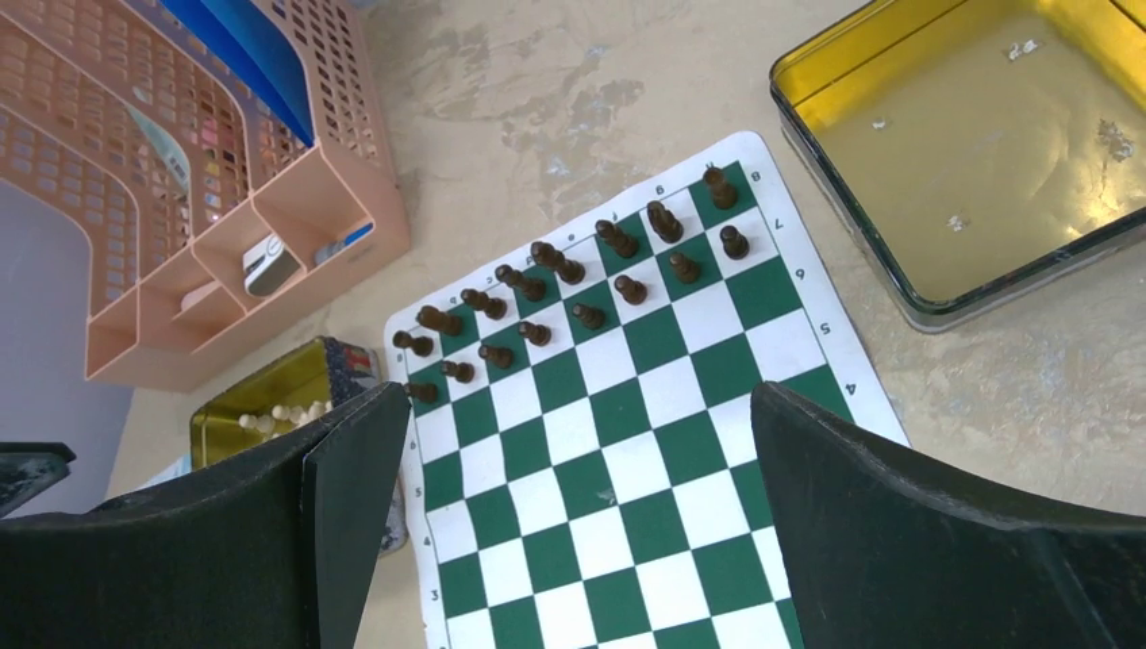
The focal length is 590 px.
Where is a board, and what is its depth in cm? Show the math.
Pixel: (591, 514)
Opposite edges: (417, 557), (859, 345)
Apparent span = √((859 - 417)² + (557 - 345)²) = 490 px
True span ≈ 33.2 cm
Distance = focal length × true span / apparent span = 590 × 33.2 / 490 = 40.0 cm
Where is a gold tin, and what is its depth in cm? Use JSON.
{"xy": [961, 104], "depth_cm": 33.0}
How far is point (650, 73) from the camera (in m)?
0.438
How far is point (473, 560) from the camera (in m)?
0.406
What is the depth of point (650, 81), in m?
0.437
